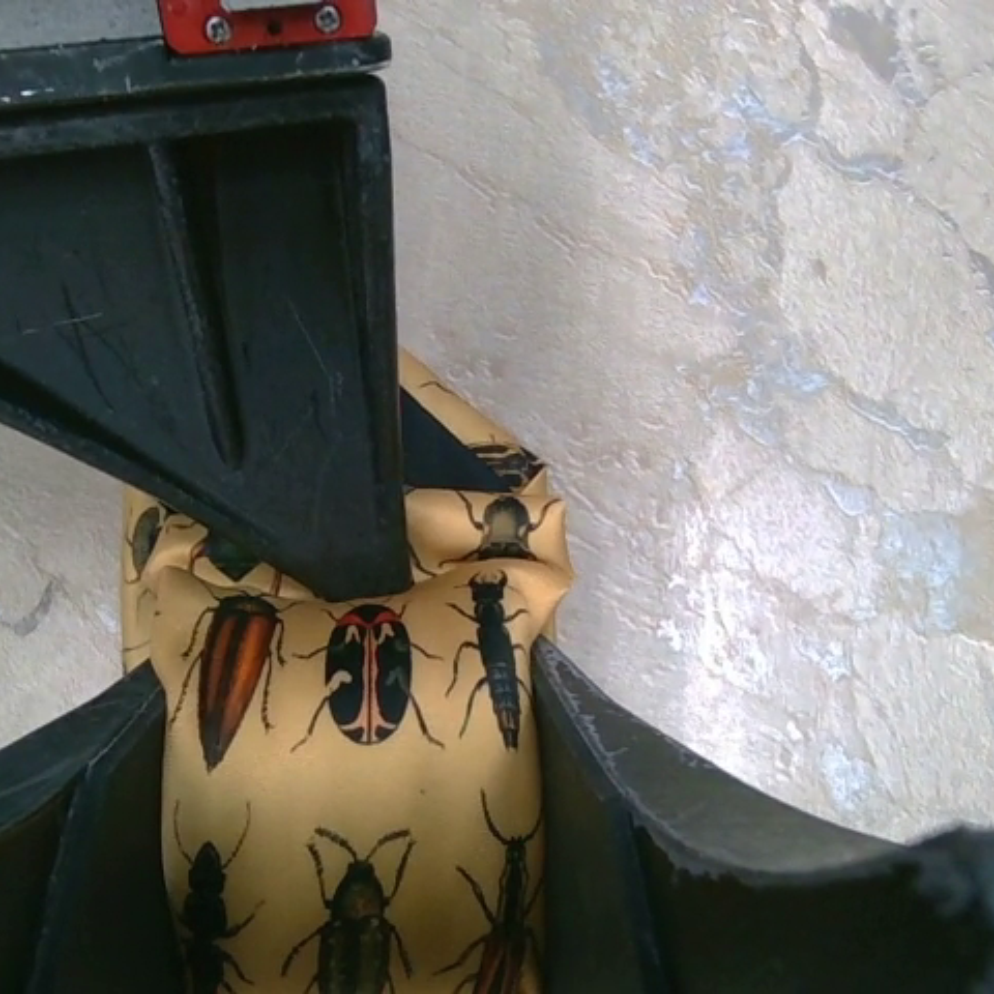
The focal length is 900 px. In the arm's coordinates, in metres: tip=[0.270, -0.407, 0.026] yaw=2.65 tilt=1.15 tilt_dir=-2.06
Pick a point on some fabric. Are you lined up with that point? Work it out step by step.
Fabric: pixel (351, 806)
Spot straight below the gripper: (371, 647)
Gap right in the image ~ 0.000 m
Gap up in the image ~ -0.024 m
Image right, in the arm's axes = (cos(yaw), sin(yaw)) = (cos(2.65), sin(2.65)) = (-0.882, 0.472)
Image up, in the arm's axes = (-sin(yaw), cos(yaw)) = (-0.472, -0.882)
Move = gap right * image right + gap up * image up = 0.000 * (-0.882, 0.472) + (-0.024) * (-0.472, -0.882) = (0.011, 0.021) m
New position = tip + move = (0.270, -0.407) + (0.011, 0.021) = (0.281, -0.386) m
Length of the move = sqrt(0.011**2 + 0.021**2) = 0.024 m
Lined up (within 0.02 m)? 0.024 >= 0.02, so no
